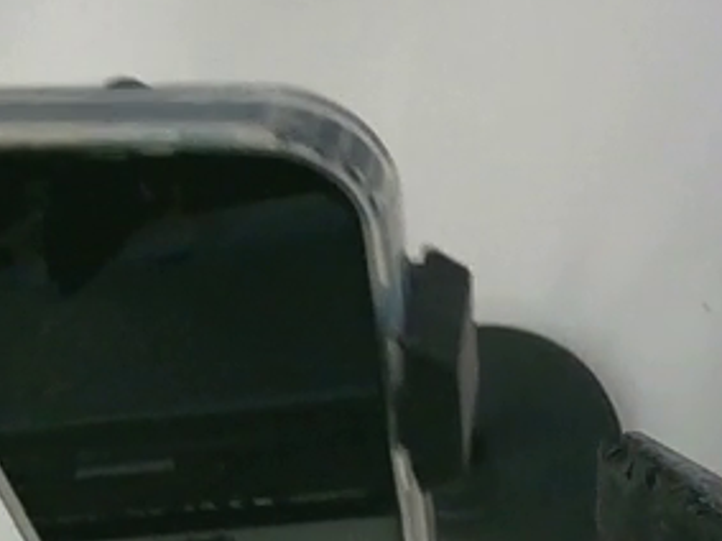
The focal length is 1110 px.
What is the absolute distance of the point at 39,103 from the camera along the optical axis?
138 mm

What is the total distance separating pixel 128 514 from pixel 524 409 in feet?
0.805

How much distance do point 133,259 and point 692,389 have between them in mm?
303

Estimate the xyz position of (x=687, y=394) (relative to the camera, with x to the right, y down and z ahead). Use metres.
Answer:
(0.118, 0.045, 0.407)

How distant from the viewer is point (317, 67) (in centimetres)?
55.0

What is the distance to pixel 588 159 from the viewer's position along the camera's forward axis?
470 millimetres

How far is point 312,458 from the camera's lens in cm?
16.9

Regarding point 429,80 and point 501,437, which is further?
point 429,80

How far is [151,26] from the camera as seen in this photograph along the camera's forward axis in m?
0.603

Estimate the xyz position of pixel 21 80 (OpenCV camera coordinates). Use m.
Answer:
(-0.192, -0.107, 0.619)

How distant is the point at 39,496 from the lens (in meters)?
0.185

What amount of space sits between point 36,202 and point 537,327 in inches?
12.47

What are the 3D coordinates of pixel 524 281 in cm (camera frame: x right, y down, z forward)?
(6.5, 0.5, 45.1)

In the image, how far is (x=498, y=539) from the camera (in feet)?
1.286

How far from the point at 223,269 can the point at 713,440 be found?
292 mm

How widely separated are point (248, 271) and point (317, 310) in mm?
11

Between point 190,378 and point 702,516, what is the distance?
7.8 centimetres

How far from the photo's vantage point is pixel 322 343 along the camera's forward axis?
0.153 m

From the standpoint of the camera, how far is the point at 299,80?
550 millimetres
